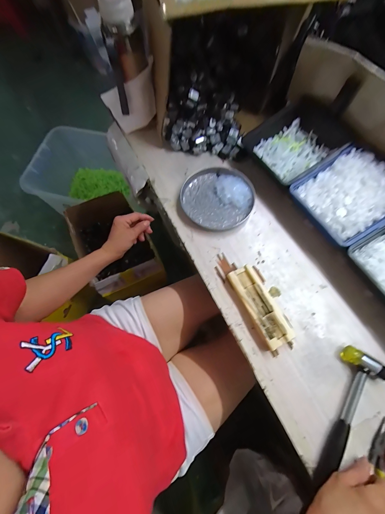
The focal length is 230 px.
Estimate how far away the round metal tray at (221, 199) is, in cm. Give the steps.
Endpoints: (179, 199), (255, 199)
Physical span ≈ 15.5 cm
Span in pixels = 255 - 179 = 76 px
Depth = focal length × physical span / span in pixels = 230 × 15.5 / 76 = 46.9 cm
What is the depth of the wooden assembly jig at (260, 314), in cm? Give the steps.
Endpoints: (241, 267), (290, 346)
Physical span ≈ 15.6 cm
Span in pixels = √((290 - 241)² + (346 - 267)²) = 93 px
Depth = focal length × physical span / span in pixels = 230 × 15.6 / 93 = 38.6 cm
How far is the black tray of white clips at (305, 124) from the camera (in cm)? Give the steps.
Endpoints: (261, 164), (333, 112)
Physical span ≈ 18.3 cm
Span in pixels = √((333 - 261)² + (164 - 112)²) = 89 px
Depth = focal length × physical span / span in pixels = 230 × 18.3 / 89 = 47.3 cm
